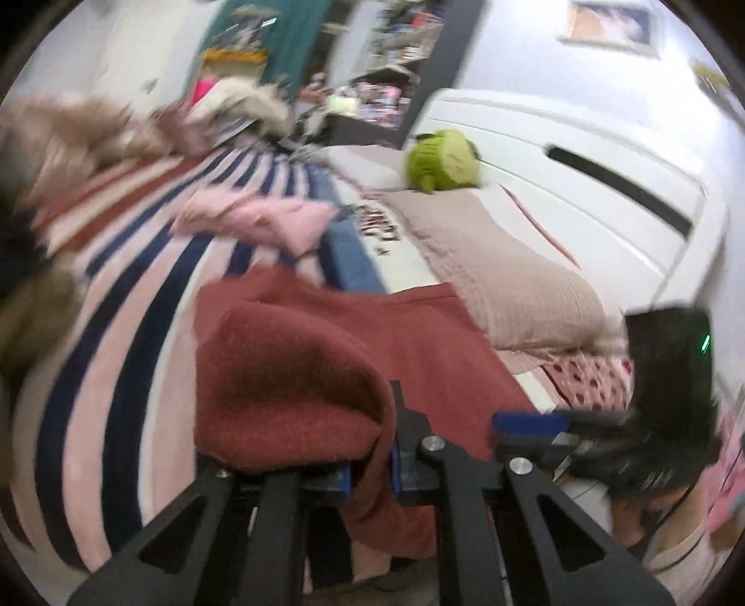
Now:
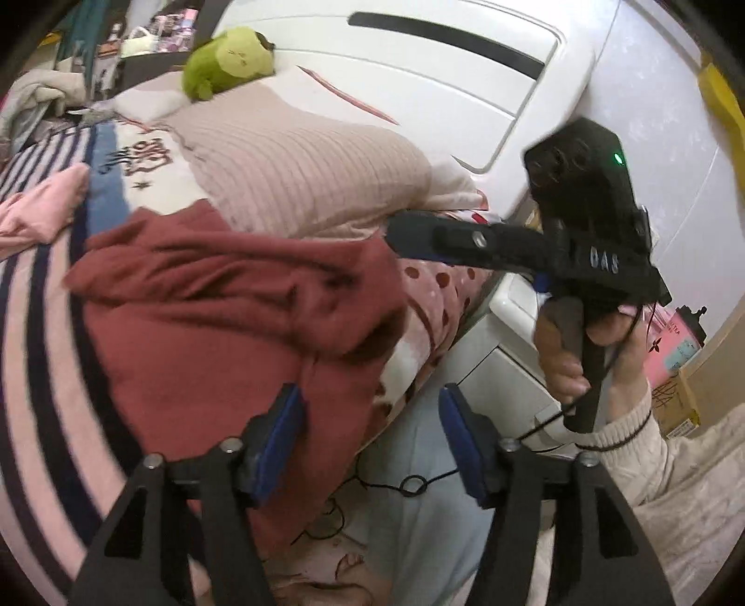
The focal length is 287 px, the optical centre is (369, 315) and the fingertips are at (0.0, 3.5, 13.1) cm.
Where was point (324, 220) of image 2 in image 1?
[534, 342]
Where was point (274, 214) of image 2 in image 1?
[505, 325]
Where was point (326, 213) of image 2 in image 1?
[537, 336]
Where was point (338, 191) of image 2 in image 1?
[547, 322]
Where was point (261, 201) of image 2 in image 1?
[497, 312]
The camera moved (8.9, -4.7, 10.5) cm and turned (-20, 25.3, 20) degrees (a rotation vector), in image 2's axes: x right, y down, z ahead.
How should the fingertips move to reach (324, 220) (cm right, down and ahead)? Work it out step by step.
In image 1: (534, 342)
Lens distortion: too large to triangulate
Estimated depth ≈ 29.5 cm
Right of the camera ≈ -4.9 cm
Down from the camera ≈ -10.2 cm
From the fingertips = (right, down, depth) − fingertips = (-4.9, -10.2, 29.5) − (0.0, 3.5, 13.1) = (-4.9, -13.7, 16.4) cm
Between the fingers? no
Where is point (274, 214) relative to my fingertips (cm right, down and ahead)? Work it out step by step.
In image 1: (505, 325)
Lens distortion: too large to triangulate
Estimated depth ≈ 26.9 cm
Right of the camera ≈ -9.7 cm
Down from the camera ≈ -10.3 cm
From the fingertips = (right, down, depth) − fingertips = (-9.7, -10.3, 26.9) − (0.0, 3.5, 13.1) = (-9.7, -13.8, 13.8) cm
Between the fingers? no
